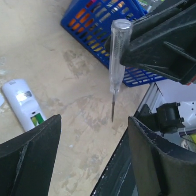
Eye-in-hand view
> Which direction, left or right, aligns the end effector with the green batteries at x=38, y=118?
left
